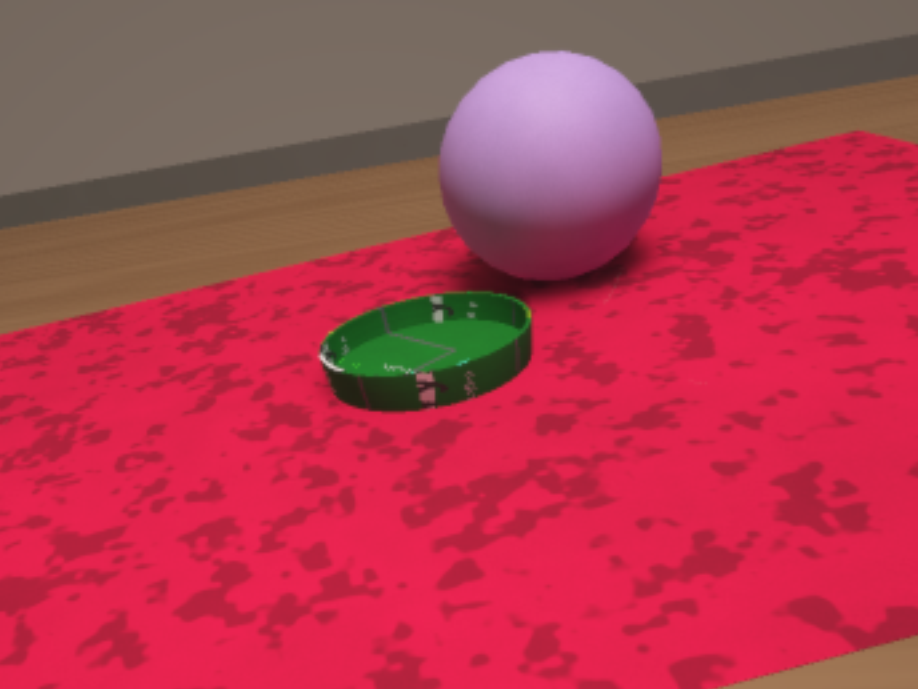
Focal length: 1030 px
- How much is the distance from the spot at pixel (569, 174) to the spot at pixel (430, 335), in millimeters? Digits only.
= 61
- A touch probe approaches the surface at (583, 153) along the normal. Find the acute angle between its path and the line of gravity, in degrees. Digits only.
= 74
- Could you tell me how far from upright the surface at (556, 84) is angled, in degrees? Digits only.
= 56
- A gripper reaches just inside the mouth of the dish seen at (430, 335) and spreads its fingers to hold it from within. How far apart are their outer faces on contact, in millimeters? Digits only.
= 59
